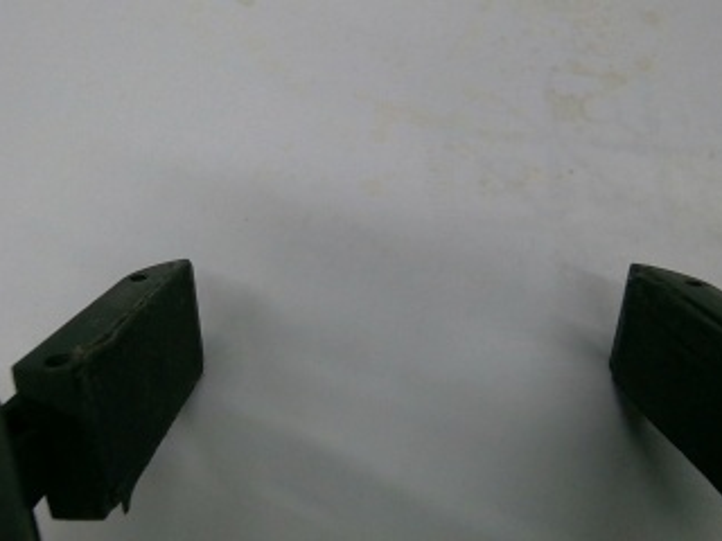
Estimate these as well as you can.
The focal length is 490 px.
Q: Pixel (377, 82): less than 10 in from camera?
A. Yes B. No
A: A.
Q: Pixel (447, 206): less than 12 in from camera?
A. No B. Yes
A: B.
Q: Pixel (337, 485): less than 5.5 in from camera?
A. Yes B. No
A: A.
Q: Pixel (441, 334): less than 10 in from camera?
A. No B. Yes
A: B.
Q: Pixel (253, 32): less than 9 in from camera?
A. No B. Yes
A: B.
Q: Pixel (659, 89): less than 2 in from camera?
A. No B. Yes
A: A.
